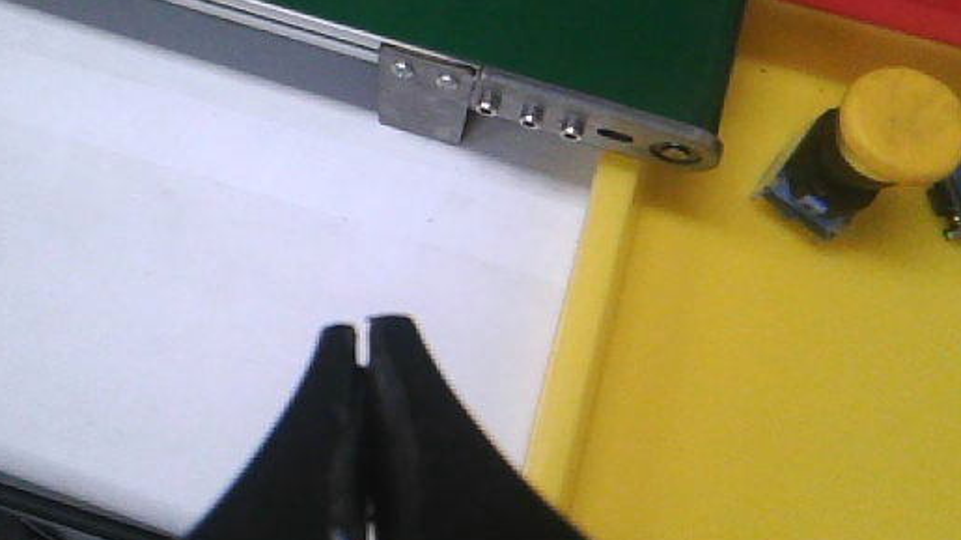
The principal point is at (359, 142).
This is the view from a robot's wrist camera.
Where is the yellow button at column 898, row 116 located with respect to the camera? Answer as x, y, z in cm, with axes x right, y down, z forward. [16.4, -0.8, 28.2]
